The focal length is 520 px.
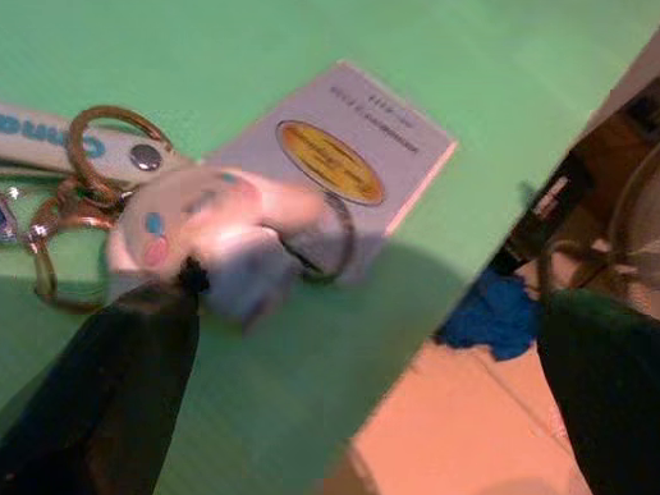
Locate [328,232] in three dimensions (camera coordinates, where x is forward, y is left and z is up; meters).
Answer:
(0.129, 0.000, 0.004)

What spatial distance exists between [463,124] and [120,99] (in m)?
0.111

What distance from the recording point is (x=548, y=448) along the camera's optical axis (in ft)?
2.666

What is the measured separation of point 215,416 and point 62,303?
3.8 centimetres

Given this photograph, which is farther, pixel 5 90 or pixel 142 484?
pixel 5 90

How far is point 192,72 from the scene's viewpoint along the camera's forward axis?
0.146m

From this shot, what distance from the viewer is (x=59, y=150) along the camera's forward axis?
0.106m

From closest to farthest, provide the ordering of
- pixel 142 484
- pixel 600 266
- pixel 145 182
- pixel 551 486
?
1. pixel 142 484
2. pixel 145 182
3. pixel 551 486
4. pixel 600 266

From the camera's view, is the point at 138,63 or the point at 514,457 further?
the point at 514,457

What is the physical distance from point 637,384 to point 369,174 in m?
0.091

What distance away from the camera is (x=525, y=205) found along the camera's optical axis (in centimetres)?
17.1

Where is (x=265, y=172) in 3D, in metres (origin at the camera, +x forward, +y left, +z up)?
(0.131, 0.016, 0.019)

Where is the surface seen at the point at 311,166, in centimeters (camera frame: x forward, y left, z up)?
(13.8, 0.5, 2.1)

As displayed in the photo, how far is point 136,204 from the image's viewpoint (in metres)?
0.105

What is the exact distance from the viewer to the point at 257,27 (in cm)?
16.6

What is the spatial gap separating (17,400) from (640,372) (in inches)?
3.26

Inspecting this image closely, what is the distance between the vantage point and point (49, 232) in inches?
4.13

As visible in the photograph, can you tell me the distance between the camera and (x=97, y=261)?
10.8 centimetres

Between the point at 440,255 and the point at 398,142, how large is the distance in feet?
0.125

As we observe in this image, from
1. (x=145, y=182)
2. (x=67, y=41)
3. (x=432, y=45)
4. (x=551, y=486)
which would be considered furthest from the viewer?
(x=551, y=486)

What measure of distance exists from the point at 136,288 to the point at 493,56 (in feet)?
0.569

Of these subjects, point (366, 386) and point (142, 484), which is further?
point (366, 386)

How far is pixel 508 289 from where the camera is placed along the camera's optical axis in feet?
2.746
